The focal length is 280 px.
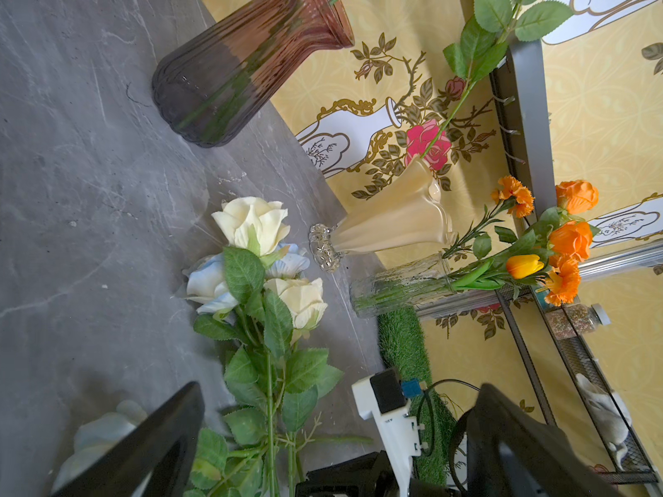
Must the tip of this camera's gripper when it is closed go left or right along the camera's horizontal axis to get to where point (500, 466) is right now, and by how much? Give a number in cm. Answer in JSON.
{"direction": "right", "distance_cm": 4.6}

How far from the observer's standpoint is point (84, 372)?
0.635 feet

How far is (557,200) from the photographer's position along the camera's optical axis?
517 mm

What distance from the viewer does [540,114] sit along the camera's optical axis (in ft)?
1.334

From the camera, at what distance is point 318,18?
0.795ft

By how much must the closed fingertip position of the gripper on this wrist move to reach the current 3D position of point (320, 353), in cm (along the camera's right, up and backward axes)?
(-1.2, -4.7, -17.5)

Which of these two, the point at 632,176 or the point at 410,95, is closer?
the point at 410,95

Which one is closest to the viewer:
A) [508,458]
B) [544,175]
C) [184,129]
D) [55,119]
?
[508,458]

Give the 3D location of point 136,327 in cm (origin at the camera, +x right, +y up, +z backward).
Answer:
(-15.8, -6.0, -22.9)

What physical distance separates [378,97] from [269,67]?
340 millimetres

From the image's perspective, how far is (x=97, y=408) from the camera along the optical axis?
19.4 cm

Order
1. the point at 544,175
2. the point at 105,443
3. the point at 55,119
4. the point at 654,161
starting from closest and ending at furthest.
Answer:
the point at 105,443 < the point at 55,119 < the point at 544,175 < the point at 654,161

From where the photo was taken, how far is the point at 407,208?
0.405 meters

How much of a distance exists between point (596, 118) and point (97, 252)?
83.8 cm

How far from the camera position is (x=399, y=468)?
24.8cm

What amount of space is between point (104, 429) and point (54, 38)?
0.997 feet

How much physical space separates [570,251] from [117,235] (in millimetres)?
603

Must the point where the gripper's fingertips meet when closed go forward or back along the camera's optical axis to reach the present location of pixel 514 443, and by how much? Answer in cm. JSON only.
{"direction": "back", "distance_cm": 2.5}

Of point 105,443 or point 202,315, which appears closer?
point 105,443

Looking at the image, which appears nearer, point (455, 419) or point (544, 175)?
point (544, 175)

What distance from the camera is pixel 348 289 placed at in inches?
22.79

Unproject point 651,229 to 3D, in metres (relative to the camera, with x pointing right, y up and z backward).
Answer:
(0.840, 0.048, -0.715)

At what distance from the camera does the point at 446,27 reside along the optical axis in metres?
0.475

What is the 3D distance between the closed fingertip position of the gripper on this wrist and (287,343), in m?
0.191

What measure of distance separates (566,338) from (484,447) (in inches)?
31.95

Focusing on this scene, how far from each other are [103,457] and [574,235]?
0.588 metres

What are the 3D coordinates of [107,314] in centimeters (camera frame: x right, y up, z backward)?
(-17.0, -4.7, -21.5)
